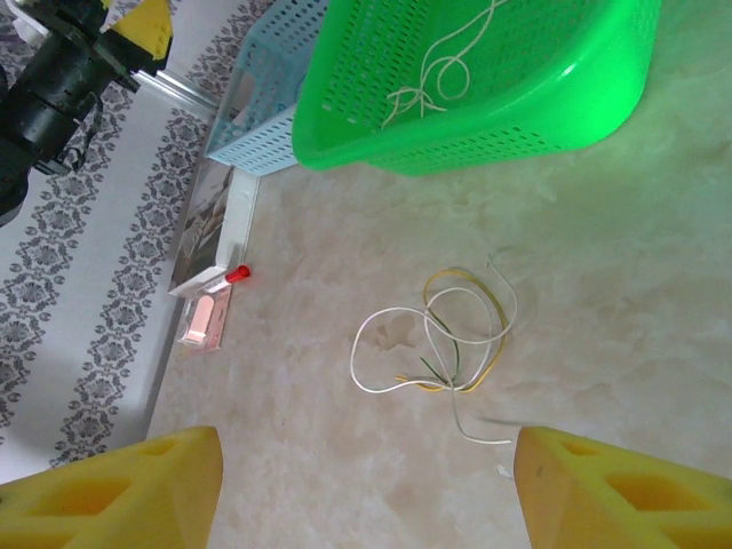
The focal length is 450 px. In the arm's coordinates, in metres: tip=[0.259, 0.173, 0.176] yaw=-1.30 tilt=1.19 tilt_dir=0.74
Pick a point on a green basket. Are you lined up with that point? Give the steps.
Green basket: at (557, 68)
Where the gripper would land if lowered straight down: (660, 489)
Error right in the picture ≈ 0.040 m (measured parallel to the ground, though from here the point appears left of the landing spot)
Error up in the picture ≈ 0.145 m
Picture right, in the arm's axes = (cos(yaw), sin(yaw)) = (cos(-1.30), sin(-1.30)) = (0.267, -0.964)
Picture up, in the arm's axes = (-sin(yaw), cos(yaw)) = (0.964, 0.267)
Move = error right × picture right + error up × picture up = 0.040 × (0.267, -0.964) + 0.145 × (0.964, 0.267) = (0.150, 0.000) m
Target = tip + move = (0.259, 0.173) + (0.150, 0.000) = (0.409, 0.173) m
Length of the move = √(0.150² + 0.000²) = 0.150 m
Lined up (within 0.02 m)? 0.150 ≥ 0.02, so no
